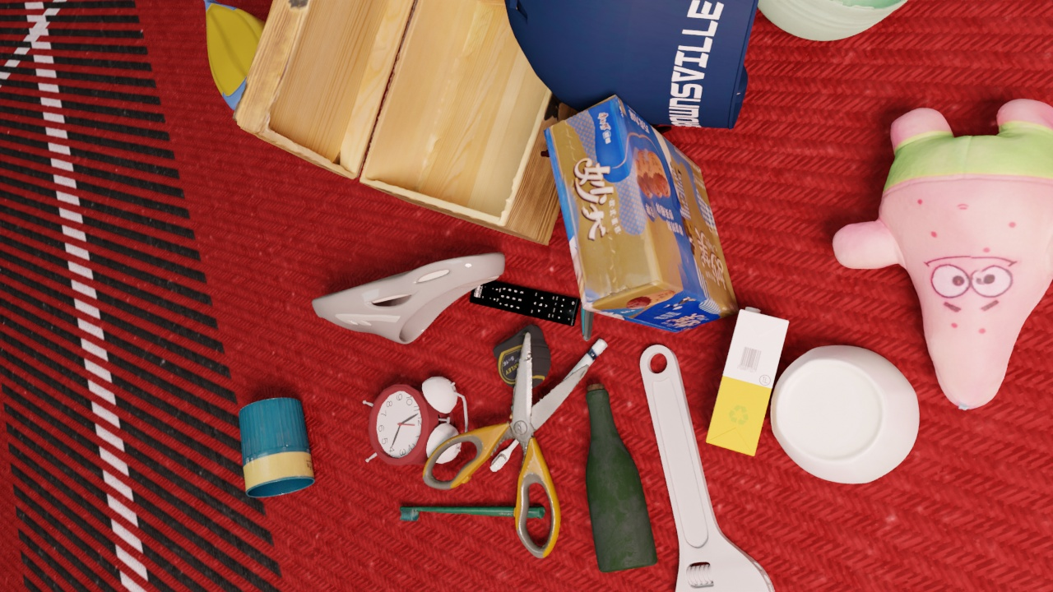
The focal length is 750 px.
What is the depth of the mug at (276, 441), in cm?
96.1
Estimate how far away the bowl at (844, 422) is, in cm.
61.3
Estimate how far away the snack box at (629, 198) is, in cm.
65.1
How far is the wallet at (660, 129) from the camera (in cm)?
74.8
